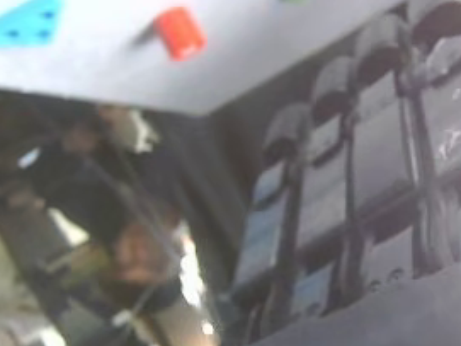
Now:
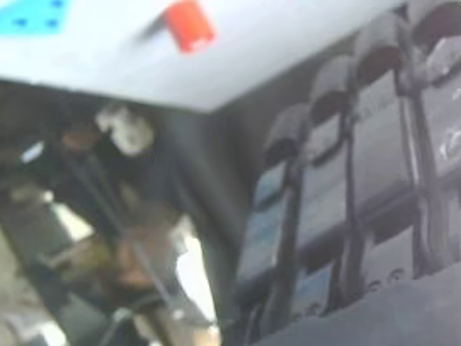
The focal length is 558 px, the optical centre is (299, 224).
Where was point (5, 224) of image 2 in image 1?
[3, 229]
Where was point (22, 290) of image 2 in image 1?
[21, 295]
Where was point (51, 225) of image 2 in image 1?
[49, 231]
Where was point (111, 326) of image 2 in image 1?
[110, 330]
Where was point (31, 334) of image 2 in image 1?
[30, 340]
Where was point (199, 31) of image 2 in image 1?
[190, 38]
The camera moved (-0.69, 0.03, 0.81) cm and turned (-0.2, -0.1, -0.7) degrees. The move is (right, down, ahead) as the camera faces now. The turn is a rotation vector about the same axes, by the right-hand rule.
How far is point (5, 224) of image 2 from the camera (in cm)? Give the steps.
In image 1: (3, 229)
Lens distortion: small
Without the rotation = (3, 229) rotated by (0.2, 0.1, 0.7) degrees = (4, 223)
Shift in x = 4 − 5 = -1 px, too small to triangulate
Depth ≈ 224.9 cm
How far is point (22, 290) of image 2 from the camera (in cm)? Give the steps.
In image 1: (21, 295)
Lens distortion: small
Without the rotation = (21, 295) rotated by (0.2, 0.1, 0.7) degrees = (21, 290)
Shift in x = 21 − 22 = -1 px, too small to triangulate
Depth ≈ 230.2 cm
